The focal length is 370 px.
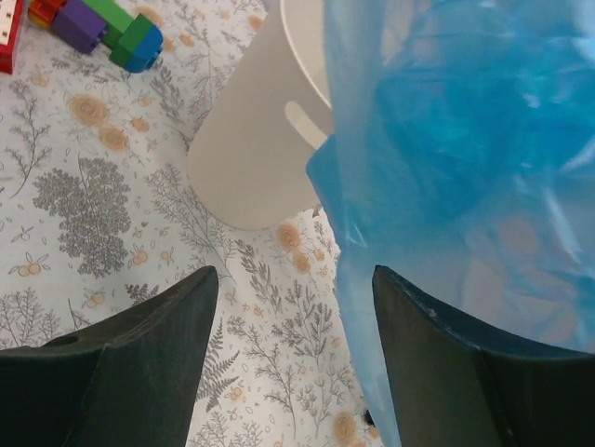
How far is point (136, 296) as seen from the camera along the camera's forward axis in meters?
0.375

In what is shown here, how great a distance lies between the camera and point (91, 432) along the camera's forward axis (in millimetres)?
64

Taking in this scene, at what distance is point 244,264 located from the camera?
0.463 metres

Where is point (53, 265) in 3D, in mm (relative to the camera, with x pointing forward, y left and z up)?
(341, 231, -36)

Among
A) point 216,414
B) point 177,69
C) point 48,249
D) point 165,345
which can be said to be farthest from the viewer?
point 177,69

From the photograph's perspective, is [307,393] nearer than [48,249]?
No

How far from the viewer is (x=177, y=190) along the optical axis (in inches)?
17.37

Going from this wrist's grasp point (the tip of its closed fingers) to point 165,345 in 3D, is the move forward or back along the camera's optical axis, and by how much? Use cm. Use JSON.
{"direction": "back", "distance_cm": 5.8}

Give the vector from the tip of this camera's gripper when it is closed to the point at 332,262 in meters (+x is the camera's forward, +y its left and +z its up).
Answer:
(0.407, -0.054, -0.033)

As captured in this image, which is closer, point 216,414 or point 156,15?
point 216,414

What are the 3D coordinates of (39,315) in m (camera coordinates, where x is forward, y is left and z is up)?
(0.322, 0.231, -0.078)

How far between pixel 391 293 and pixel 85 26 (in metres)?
0.454

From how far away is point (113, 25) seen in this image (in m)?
0.420

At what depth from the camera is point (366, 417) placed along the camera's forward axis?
49.5 cm

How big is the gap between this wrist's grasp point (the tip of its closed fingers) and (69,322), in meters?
0.288

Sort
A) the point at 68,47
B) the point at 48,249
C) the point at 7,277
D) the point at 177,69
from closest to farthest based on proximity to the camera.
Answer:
1. the point at 7,277
2. the point at 48,249
3. the point at 68,47
4. the point at 177,69

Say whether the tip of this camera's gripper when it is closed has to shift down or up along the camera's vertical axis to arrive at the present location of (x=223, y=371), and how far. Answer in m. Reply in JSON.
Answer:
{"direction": "down", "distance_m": 0.140}

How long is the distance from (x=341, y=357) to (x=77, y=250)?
0.351 meters

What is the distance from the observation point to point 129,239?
1.277 ft

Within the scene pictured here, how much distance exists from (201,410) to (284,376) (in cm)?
10.9

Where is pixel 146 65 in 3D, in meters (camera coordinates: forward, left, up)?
(0.457, 0.191, 0.204)

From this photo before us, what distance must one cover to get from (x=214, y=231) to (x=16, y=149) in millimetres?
215

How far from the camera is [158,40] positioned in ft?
1.504

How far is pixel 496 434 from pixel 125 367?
0.069m

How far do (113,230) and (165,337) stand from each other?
333mm

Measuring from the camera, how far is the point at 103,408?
6.4cm
